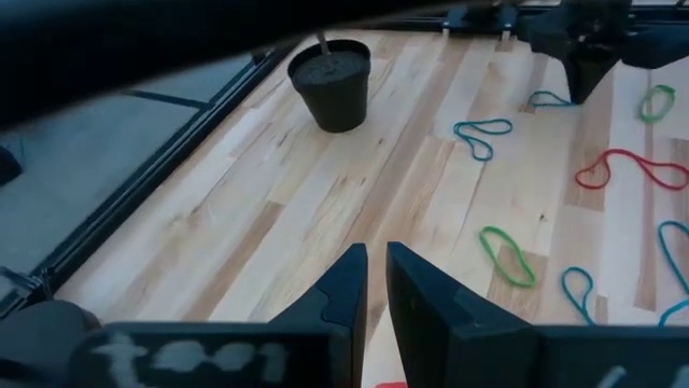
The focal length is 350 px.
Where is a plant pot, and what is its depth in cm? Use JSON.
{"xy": [328, 77], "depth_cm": 49.1}
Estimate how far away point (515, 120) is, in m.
0.490
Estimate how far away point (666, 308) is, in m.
0.304
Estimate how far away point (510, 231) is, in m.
0.381
